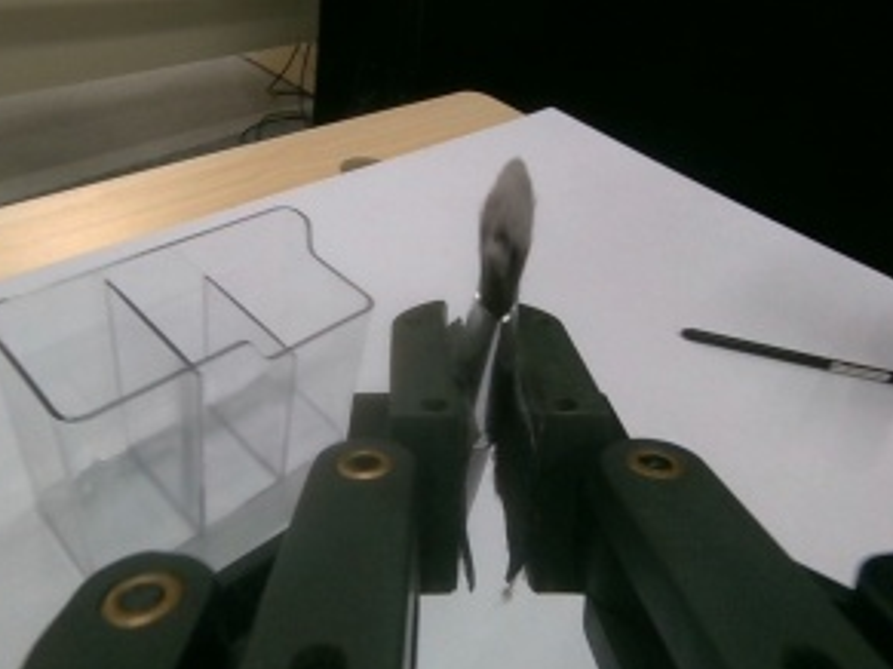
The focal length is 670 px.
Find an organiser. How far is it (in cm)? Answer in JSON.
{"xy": [176, 357], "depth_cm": 21.8}
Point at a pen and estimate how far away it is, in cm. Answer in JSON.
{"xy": [836, 366], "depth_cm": 44.2}
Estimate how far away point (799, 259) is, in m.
0.551
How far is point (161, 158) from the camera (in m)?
1.704
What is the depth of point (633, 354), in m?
0.418
